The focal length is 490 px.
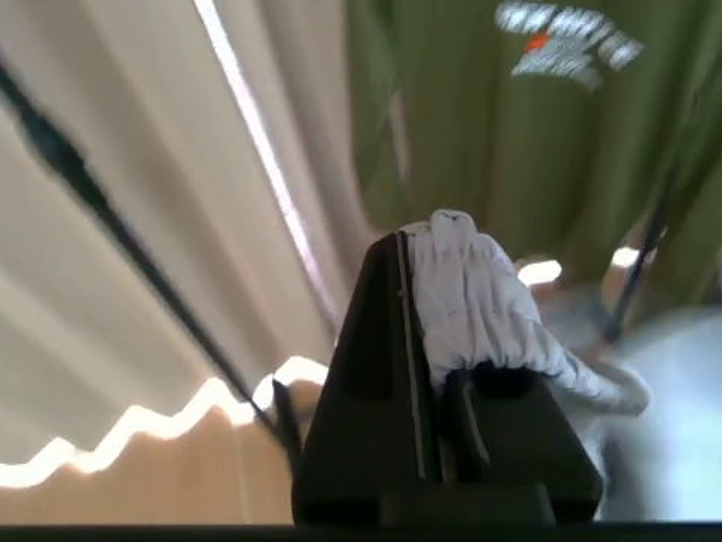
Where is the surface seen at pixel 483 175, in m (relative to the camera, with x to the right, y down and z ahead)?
(0.164, -0.129, 0.661)

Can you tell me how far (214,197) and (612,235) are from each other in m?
0.572

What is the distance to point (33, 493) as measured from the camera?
45.45 inches

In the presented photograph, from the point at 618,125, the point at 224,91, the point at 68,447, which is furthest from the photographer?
the point at 68,447

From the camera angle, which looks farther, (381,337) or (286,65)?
(286,65)

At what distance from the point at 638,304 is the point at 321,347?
2.160 feet

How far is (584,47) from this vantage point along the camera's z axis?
474 millimetres

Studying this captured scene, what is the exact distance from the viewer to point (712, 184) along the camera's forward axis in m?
0.481

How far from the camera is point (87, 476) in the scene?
45.53 inches

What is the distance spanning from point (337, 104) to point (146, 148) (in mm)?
270

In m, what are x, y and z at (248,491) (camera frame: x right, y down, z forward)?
(-0.241, 0.475, 1.069)

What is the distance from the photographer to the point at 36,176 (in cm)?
68.0

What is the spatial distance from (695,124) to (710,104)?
0.023 m

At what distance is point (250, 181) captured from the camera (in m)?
0.725

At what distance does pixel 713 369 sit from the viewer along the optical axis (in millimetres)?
826

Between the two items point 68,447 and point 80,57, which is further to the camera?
point 68,447

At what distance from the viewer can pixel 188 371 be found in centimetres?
111.7

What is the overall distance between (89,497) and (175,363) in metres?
0.381

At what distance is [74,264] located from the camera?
0.790m

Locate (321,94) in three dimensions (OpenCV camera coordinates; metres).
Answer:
(-0.055, -0.241, 0.676)

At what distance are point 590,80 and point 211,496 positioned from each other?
1.057m

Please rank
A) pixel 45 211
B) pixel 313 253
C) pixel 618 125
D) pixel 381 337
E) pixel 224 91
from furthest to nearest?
pixel 313 253 > pixel 45 211 > pixel 224 91 > pixel 618 125 > pixel 381 337

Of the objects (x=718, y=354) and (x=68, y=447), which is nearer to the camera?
(x=718, y=354)
